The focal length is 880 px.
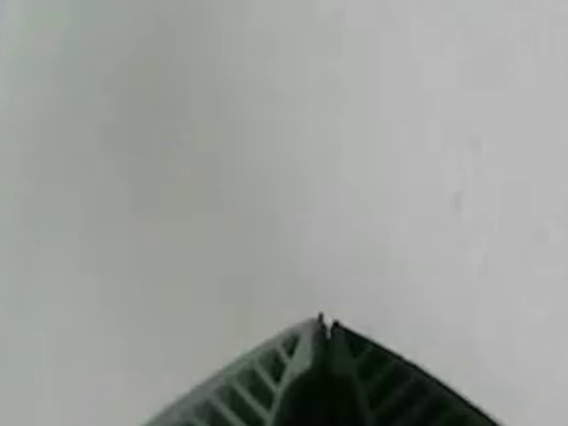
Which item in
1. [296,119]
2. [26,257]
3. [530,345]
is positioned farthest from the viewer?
[26,257]

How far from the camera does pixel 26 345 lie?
1.328 ft

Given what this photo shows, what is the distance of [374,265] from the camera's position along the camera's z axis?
13.32 inches

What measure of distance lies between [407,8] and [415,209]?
81mm

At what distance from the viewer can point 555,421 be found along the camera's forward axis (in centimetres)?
30.3

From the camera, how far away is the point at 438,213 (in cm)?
33.0

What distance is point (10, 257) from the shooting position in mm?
415

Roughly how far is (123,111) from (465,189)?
0.16 metres

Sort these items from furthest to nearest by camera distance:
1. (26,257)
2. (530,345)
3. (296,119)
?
(26,257) > (296,119) > (530,345)

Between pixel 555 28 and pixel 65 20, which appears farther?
pixel 65 20

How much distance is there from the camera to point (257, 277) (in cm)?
35.9

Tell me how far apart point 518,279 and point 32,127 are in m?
0.23

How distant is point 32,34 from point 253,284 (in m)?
0.17

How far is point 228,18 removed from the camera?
1.246 feet

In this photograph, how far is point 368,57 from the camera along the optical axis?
1.146 ft

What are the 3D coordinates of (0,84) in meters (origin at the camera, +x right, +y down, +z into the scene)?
(-0.132, -0.061, 0.429)

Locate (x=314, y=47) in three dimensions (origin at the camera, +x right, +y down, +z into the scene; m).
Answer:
(0.012, -0.068, 0.360)

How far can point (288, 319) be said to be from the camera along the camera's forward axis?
13.82 inches

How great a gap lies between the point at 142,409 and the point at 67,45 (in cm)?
16.8

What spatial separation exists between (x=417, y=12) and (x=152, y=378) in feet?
0.61

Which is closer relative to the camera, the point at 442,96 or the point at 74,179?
the point at 442,96

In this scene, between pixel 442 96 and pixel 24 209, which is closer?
pixel 442 96

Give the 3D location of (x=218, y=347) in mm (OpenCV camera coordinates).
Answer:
(-26, 54, 363)
